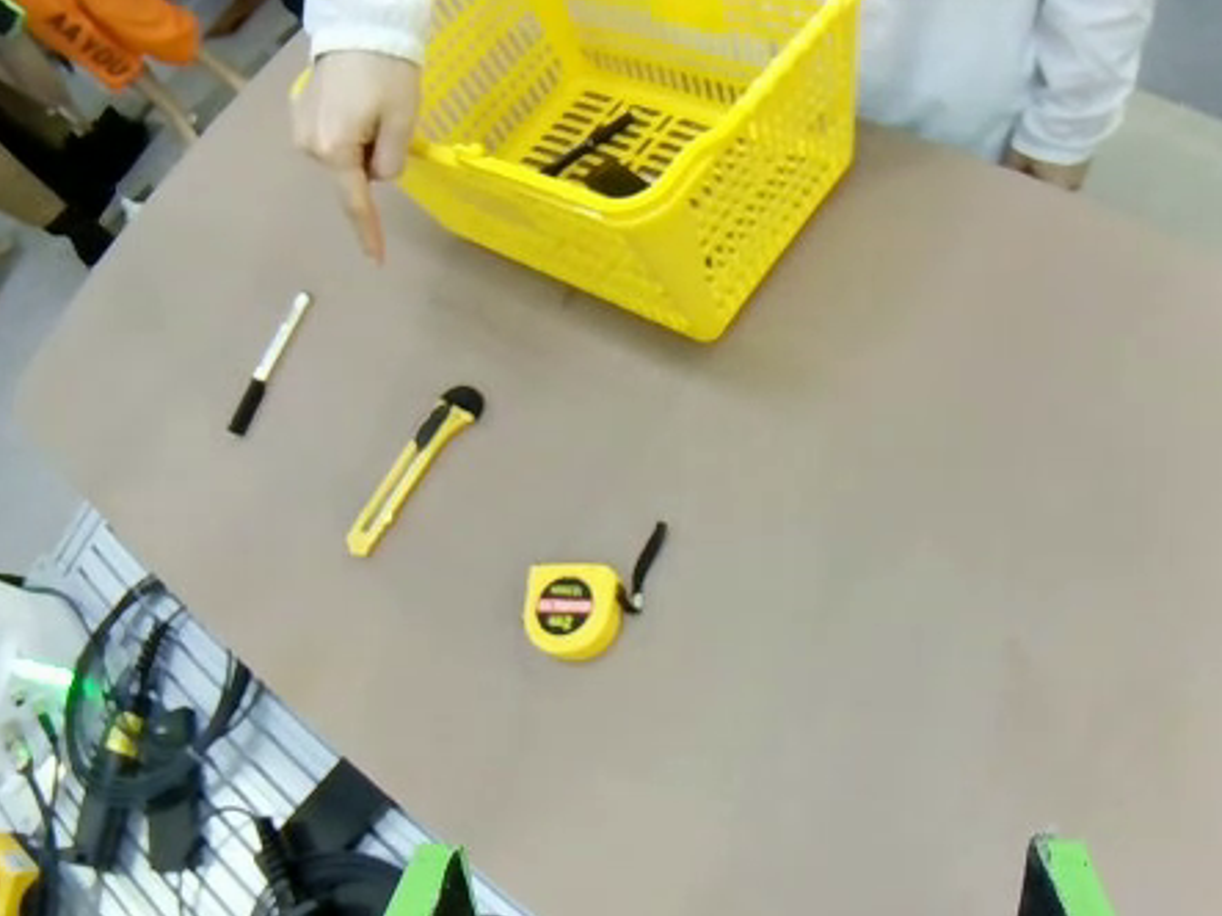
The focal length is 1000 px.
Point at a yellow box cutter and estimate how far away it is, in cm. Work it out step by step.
Pixel: (459, 404)
Endpoints: (347, 547), (473, 390)
Apparent size = √((473 - 347)² + (547 - 390)²) = 201 px
Actual size ≈ 14.4 cm
Distance = focal length · actual size / apparent size = 1000 · 14.4 / 201 = 71.6 cm
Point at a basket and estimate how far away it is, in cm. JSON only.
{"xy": [638, 86], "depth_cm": 76.9}
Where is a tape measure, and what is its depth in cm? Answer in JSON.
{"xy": [577, 602], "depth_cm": 60.3}
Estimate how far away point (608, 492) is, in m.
0.652
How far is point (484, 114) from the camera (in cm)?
74.3
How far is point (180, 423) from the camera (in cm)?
77.7
